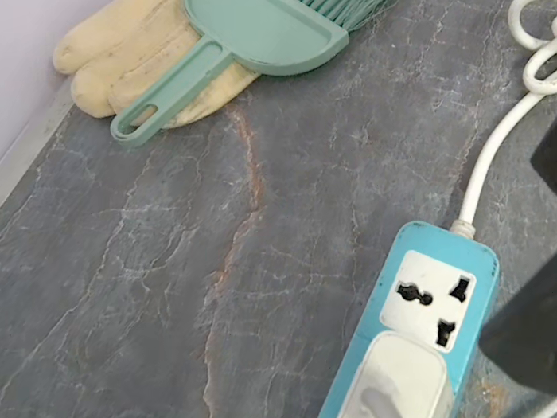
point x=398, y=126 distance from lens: 29.9 cm
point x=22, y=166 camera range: 37.3 cm
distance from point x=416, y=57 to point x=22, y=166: 25.5 cm
